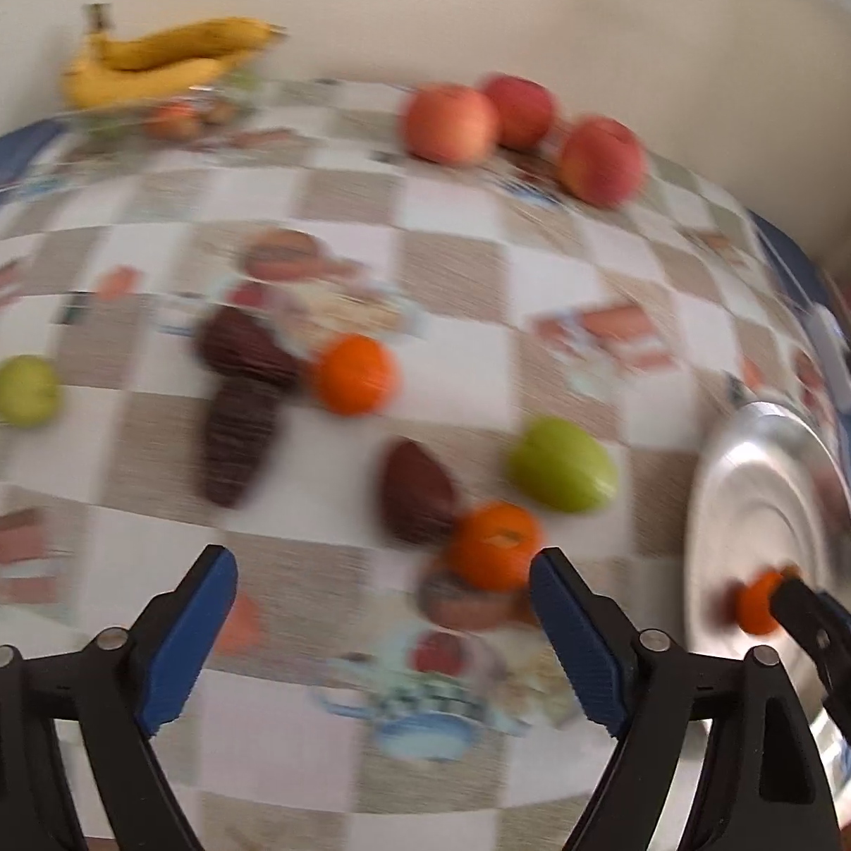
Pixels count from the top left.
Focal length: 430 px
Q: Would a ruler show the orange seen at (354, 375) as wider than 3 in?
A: no
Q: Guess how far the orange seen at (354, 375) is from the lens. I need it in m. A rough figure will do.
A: about 0.17 m
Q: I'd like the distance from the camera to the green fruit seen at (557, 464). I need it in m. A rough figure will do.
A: about 0.16 m
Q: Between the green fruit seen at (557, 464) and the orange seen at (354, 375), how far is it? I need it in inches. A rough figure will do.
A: about 3 in
